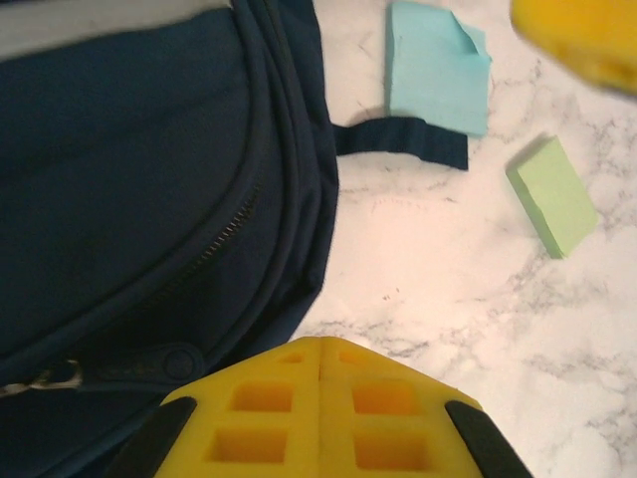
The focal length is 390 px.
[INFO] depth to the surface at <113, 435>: 0.130 m.
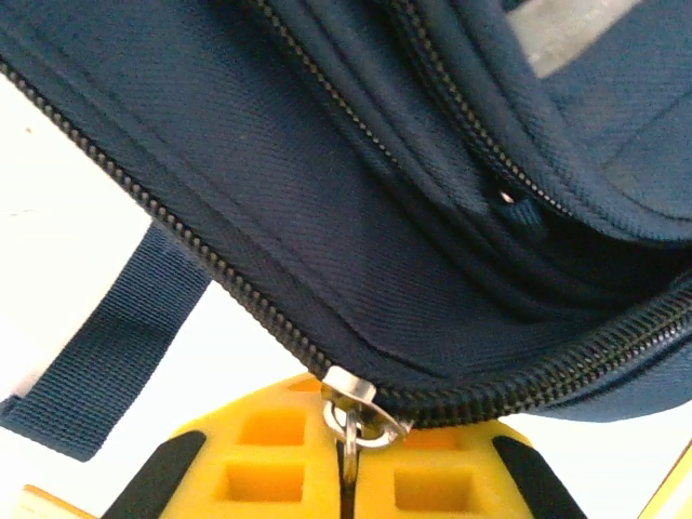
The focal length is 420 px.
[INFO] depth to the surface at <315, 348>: 0.073 m.
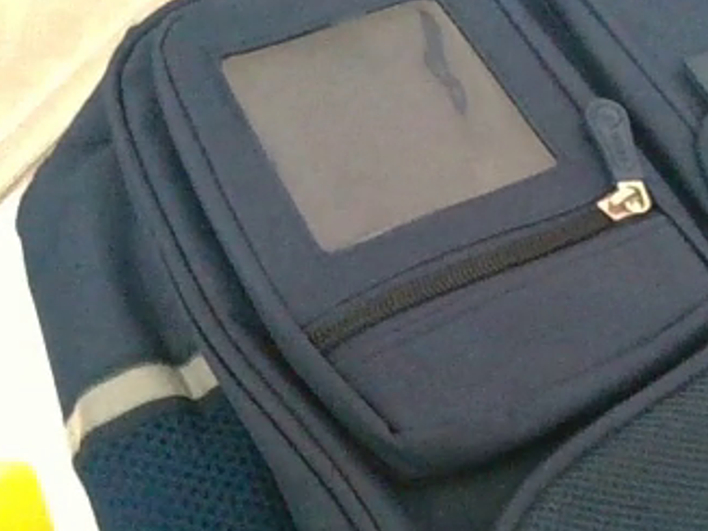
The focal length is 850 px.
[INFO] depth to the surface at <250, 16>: 0.278 m.
